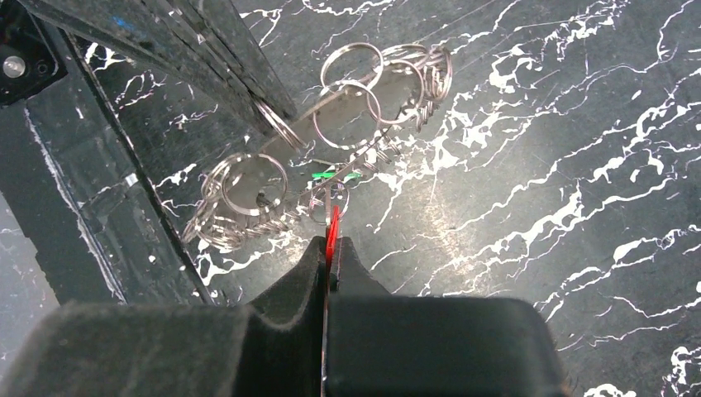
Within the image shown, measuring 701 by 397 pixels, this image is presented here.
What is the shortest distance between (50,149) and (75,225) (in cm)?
7.5

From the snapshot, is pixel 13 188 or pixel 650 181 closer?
pixel 650 181

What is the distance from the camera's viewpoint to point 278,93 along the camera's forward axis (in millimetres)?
97

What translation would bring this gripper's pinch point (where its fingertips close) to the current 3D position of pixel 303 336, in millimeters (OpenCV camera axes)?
(0, 4, -93)

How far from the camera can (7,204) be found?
1.074 feet

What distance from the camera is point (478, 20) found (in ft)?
1.01

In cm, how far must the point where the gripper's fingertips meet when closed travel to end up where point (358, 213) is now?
16.5

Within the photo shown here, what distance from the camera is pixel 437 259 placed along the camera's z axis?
311 millimetres

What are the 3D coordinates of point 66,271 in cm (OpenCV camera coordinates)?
(-26.1, 6.4, 32.5)

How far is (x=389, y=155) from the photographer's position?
12.31 inches

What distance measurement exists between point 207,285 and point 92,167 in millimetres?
153

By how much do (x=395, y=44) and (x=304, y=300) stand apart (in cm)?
28.5

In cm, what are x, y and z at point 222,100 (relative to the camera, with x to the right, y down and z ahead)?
(-3.3, -2.6, 9.1)

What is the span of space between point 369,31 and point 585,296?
0.30 meters

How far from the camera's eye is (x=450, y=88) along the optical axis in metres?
0.31

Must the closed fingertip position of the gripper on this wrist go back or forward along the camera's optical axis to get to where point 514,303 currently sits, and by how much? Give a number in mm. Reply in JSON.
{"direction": "back", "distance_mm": 114}

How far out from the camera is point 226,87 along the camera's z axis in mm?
89

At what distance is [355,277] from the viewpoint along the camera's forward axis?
98 mm

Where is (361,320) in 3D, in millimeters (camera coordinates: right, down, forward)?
(1, 11, 34)

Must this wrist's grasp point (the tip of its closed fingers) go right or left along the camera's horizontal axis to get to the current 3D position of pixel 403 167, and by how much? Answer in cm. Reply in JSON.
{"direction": "right", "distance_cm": 5.4}

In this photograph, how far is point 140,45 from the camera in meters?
0.07

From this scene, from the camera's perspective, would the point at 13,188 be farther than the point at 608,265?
Yes

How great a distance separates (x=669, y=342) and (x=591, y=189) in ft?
0.48

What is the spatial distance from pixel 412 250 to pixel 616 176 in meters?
0.18
